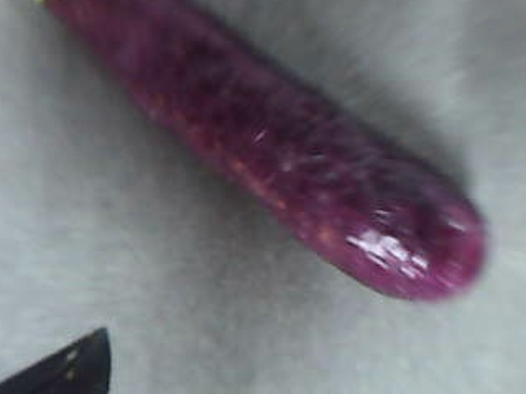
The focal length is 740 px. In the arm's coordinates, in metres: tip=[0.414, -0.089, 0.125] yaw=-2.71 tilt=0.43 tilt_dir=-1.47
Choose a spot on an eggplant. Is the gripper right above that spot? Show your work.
Eggplant: at (267, 142)
Where the gripper would land: (293, 296)
Error right in the picture ≈ -0.010 m
Error up in the picture ≈ 0.048 m
Picture right, in the arm's axes = (cos(yaw), sin(yaw)) = (cos(-2.71), sin(-2.71)) = (-0.908, -0.418)
Picture up, in the arm's axes = (-sin(yaw), cos(yaw)) = (0.418, -0.908)
Move = error right × picture right + error up × picture up = -0.010 × (-0.908, -0.418) + 0.048 × (0.418, -0.908) = (0.029, -0.039) m
Target = tip + move = (0.414, -0.089) + (0.029, -0.039) = (0.443, -0.128) m
Distance to move = √(0.029² + (-0.039)²) = 0.049 m
Lined up (within 0.02 m)? 0.049 ≥ 0.02, so no
